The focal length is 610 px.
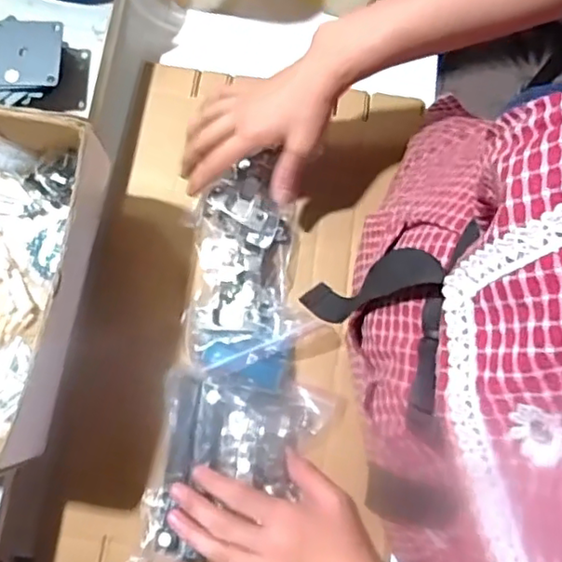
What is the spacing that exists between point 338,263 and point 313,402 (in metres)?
0.137

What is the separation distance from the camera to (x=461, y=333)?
30.0cm

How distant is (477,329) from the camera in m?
0.292

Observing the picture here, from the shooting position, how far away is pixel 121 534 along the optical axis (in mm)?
570

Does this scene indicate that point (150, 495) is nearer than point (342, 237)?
Yes

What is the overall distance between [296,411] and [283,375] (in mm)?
34

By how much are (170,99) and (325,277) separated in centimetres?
25.1

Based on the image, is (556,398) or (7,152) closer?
(556,398)

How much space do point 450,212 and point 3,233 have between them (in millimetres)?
364

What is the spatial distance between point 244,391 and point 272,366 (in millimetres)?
33

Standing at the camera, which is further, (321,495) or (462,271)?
(321,495)

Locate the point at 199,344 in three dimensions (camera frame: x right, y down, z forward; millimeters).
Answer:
(-75, 56, 569)

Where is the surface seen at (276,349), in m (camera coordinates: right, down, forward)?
(-0.004, 0.059, 0.556)

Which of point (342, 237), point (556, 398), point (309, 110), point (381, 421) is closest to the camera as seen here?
point (556, 398)

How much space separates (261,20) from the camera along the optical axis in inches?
25.72

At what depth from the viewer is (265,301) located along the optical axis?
0.580 m

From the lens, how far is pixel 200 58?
640 millimetres

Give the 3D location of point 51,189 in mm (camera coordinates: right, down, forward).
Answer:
(-196, -79, 513)

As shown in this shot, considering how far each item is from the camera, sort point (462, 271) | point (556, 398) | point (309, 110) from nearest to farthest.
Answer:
point (556, 398)
point (462, 271)
point (309, 110)

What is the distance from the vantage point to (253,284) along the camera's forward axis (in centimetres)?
57.9

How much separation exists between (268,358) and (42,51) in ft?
1.104

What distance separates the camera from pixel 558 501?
0.889 ft

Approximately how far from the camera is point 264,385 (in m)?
0.565
